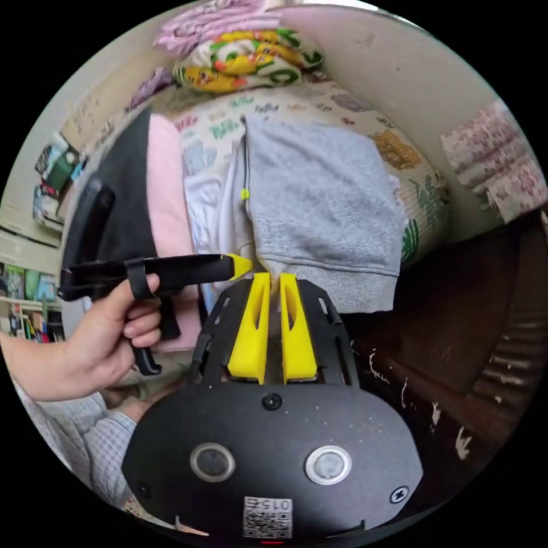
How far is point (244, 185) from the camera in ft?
1.07

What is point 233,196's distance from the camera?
34.5 centimetres

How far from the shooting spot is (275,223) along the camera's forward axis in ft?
0.92

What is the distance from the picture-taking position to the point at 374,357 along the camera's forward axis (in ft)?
0.89

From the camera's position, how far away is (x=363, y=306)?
0.965ft

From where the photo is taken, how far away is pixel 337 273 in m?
0.29

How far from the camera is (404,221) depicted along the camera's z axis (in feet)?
1.25
